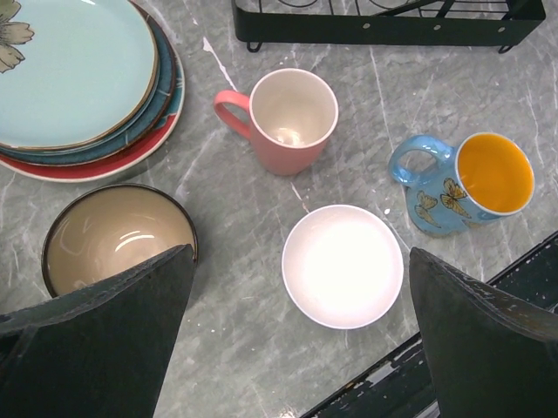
Where would the mug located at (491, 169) land, top or bottom, once the image is given a quarter-turn counterclockwise? Top.
Should a planner that only sees the left half of the picture be able to grasp the mug? No.
